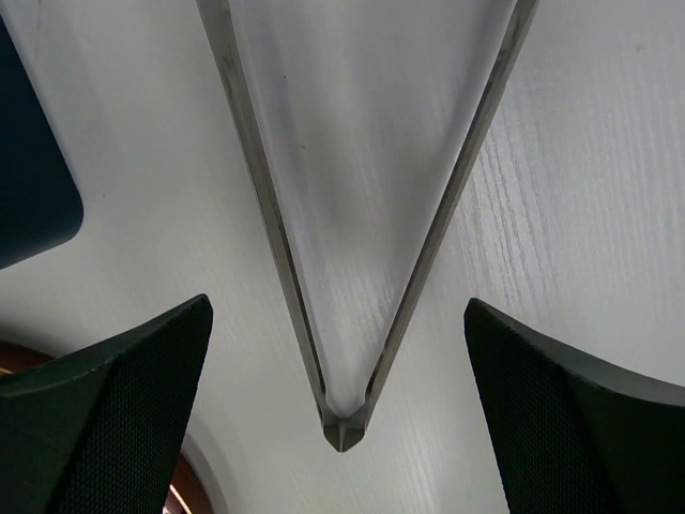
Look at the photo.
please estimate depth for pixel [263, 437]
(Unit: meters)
It's 0.248 m away.
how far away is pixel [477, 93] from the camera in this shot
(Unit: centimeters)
It's roughly 17.7 cm from the lens.
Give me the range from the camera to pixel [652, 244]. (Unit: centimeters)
It's about 19.2 cm away.
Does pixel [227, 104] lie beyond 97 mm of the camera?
Yes
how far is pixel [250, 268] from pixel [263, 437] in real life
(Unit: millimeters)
About 107 mm apart.
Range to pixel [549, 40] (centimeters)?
Maybe 16.9 cm.
